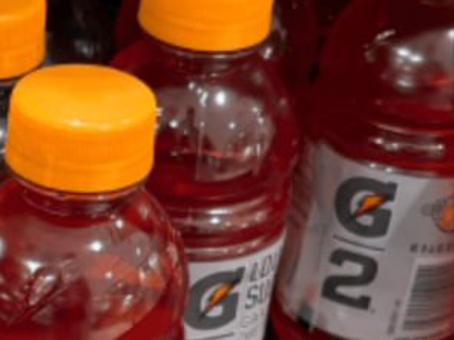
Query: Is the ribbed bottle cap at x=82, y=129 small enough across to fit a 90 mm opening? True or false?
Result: True.
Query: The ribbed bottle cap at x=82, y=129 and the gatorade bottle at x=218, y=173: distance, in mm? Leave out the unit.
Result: 116
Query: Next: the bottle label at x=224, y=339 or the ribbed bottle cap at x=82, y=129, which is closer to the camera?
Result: ribbed bottle cap
